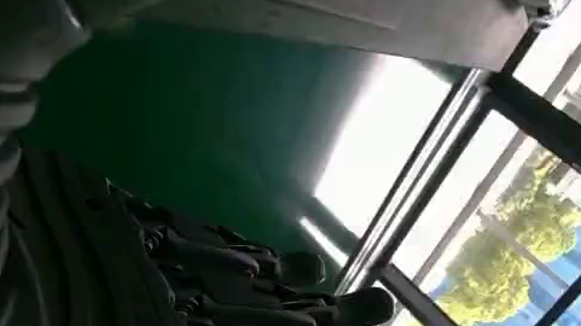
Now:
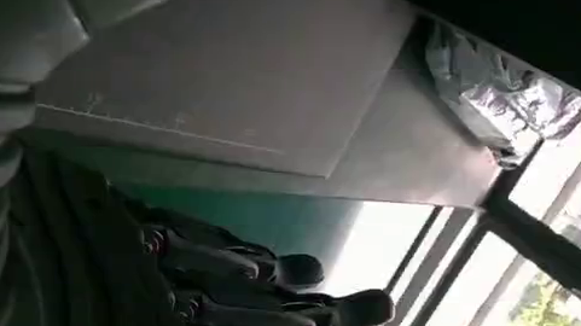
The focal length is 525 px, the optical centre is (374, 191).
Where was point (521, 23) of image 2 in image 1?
out of view
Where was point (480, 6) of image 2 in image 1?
out of view
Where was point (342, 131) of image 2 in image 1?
out of view
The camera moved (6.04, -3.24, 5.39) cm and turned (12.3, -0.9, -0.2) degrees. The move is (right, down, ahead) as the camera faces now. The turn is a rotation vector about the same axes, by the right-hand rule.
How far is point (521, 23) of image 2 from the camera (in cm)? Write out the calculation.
Match in image 1: out of view, so can't triangulate
Estimated depth ≈ 29.6 cm
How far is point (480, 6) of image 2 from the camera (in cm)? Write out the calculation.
Match in image 1: out of view, so can't triangulate
Estimated depth ≈ 31.1 cm
